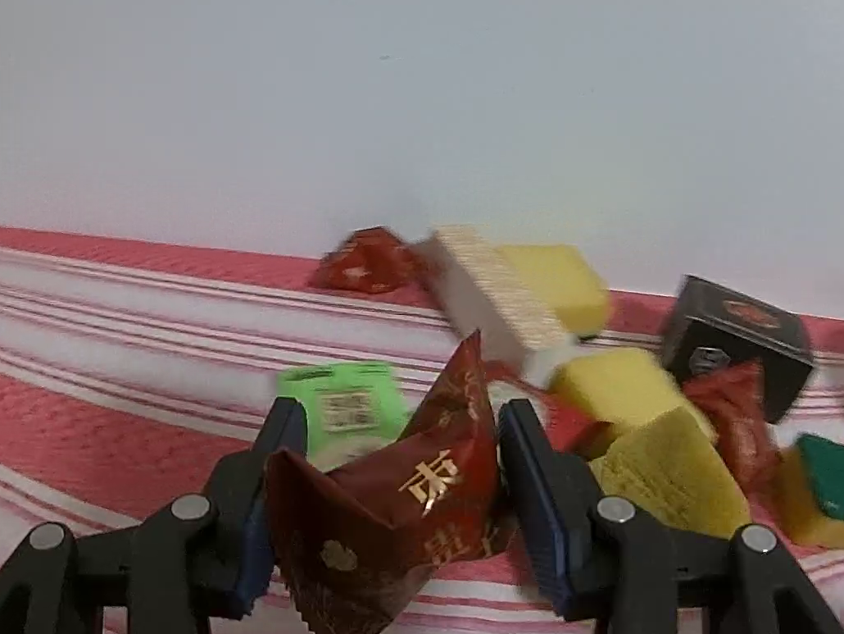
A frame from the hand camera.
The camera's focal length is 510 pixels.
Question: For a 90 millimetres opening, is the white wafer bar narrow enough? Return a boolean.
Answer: true

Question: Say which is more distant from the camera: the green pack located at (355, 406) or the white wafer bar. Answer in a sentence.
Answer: That's the white wafer bar.

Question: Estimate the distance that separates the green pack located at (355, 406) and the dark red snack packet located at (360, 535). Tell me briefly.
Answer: About 111 millimetres.

